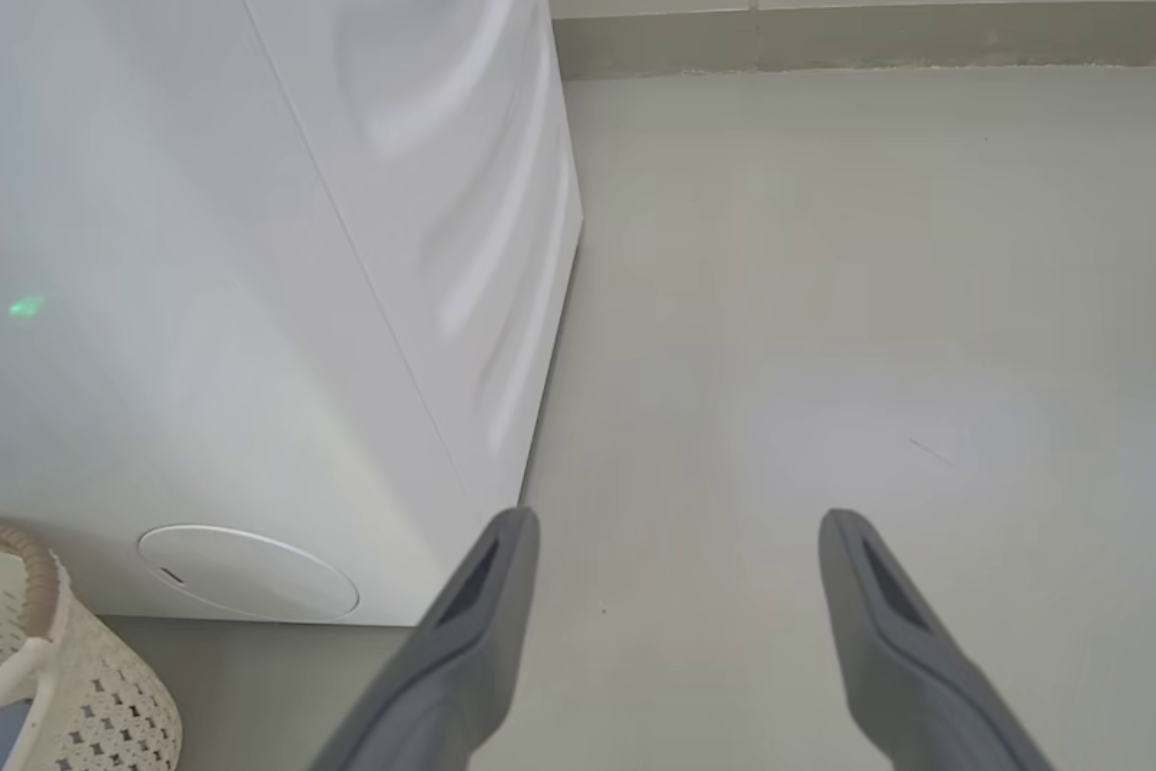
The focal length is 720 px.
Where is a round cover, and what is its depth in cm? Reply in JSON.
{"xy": [248, 572], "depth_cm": 34.9}
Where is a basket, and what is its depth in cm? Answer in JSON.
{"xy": [94, 747], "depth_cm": 30.3}
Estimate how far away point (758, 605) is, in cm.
40.7
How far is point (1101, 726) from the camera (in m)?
0.348
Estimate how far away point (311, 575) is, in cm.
34.8
